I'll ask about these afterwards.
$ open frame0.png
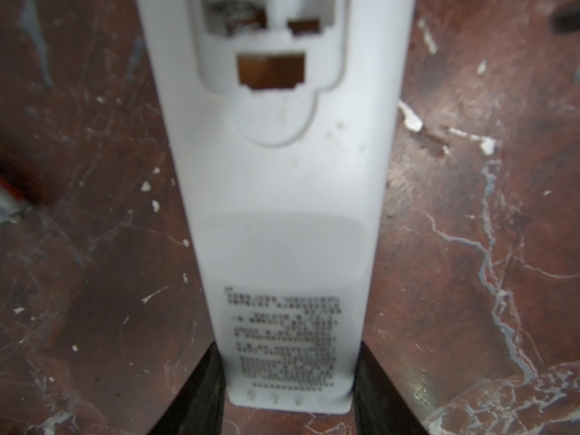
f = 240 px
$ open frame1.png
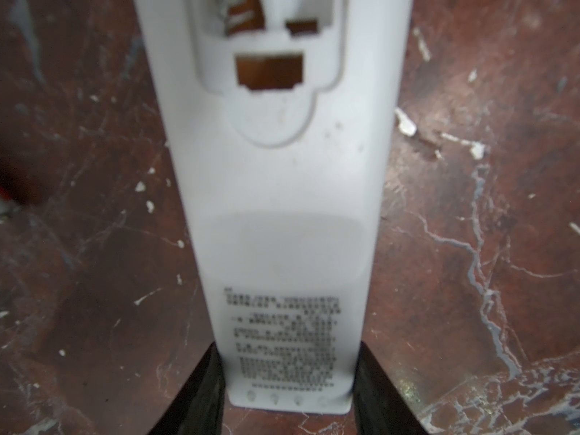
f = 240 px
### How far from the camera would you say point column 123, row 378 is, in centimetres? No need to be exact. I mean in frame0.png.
12 cm

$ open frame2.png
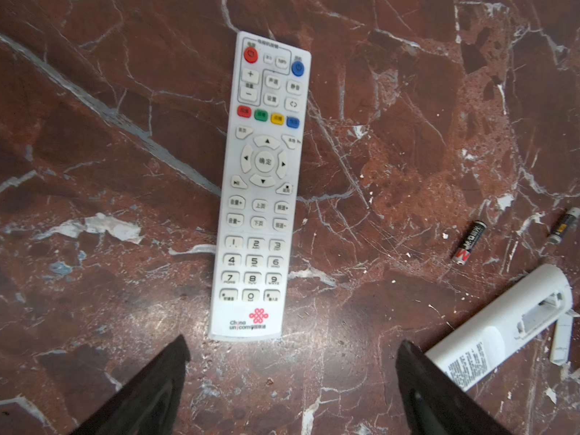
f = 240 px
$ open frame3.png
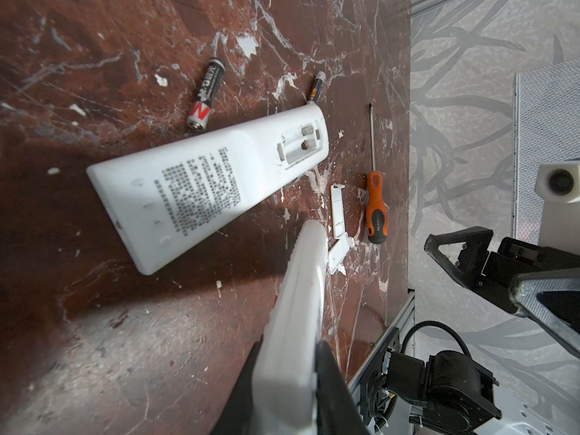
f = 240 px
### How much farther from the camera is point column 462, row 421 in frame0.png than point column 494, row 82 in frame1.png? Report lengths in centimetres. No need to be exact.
6 cm

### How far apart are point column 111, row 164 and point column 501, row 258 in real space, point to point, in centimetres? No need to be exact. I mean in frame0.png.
13 cm

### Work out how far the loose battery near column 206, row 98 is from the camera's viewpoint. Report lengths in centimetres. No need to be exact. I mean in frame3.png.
14 cm

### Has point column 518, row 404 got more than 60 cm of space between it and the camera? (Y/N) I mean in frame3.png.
N

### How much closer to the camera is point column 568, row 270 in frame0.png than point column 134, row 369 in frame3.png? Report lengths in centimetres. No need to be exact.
4 cm

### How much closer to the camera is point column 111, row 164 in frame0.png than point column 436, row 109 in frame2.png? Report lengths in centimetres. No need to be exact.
14 cm

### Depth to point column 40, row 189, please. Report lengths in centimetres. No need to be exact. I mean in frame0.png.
8 cm

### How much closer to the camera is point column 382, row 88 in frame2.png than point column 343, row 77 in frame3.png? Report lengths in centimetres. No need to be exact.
11 cm

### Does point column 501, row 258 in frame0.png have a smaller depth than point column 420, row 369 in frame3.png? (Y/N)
Y

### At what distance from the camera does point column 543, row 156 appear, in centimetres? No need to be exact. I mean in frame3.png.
52 cm

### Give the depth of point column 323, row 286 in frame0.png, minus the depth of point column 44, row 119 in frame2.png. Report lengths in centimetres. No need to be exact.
-8 cm

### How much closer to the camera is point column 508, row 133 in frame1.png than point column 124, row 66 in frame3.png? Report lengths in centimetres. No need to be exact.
5 cm

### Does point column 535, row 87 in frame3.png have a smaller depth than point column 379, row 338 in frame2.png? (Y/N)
N

